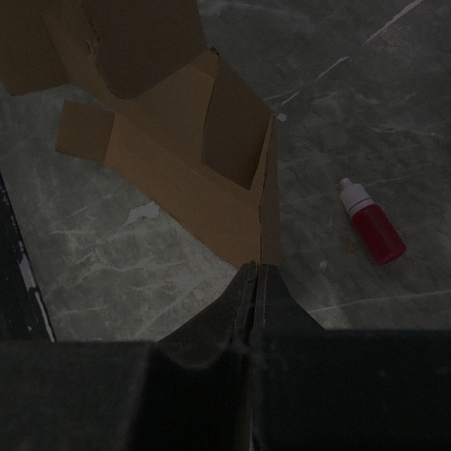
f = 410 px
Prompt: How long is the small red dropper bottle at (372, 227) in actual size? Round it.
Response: 6 cm

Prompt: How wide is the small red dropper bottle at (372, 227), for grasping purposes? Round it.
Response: 2 cm

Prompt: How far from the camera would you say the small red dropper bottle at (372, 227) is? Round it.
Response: 24 cm

